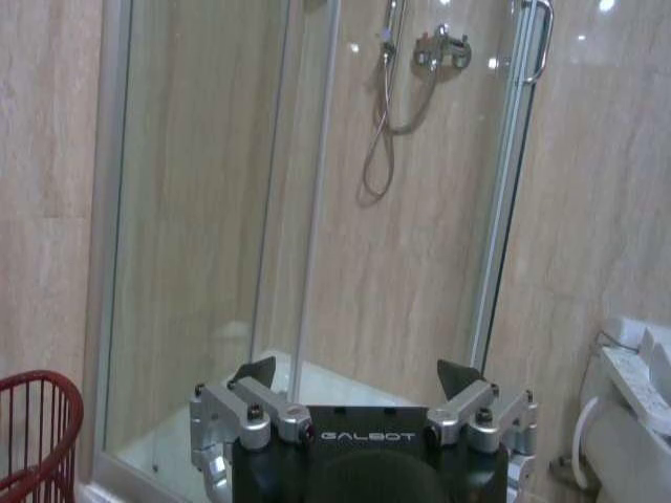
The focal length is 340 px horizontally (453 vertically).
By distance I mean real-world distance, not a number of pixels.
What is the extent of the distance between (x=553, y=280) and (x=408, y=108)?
70.8 cm

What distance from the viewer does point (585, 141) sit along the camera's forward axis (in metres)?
1.178

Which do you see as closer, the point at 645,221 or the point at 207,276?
the point at 207,276

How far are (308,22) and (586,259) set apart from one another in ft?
3.673

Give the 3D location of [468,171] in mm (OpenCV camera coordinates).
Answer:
(469, -232, 1275)

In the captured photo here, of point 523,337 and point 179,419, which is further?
point 523,337

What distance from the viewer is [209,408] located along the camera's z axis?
158 mm

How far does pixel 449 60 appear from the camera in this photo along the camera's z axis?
128.4cm

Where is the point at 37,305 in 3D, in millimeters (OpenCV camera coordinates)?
(-565, 71, 628)

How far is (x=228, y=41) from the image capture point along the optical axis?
0.656m

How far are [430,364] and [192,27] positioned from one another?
1125 mm

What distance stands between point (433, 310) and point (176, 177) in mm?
971

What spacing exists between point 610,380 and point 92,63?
1.426 m

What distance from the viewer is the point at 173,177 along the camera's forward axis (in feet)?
2.297

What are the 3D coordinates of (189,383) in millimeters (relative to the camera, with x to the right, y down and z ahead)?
(-317, 200, 705)

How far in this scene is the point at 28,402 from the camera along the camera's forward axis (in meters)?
0.596

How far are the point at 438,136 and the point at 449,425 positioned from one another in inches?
50.07

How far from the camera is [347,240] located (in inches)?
55.57

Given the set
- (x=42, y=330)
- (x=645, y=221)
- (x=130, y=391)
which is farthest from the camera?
(x=645, y=221)

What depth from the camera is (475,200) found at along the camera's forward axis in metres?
1.271

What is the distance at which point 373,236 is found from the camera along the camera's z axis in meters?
1.381

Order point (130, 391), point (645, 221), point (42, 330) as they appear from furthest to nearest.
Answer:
point (645, 221)
point (130, 391)
point (42, 330)

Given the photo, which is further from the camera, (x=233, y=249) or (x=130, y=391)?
(x=130, y=391)
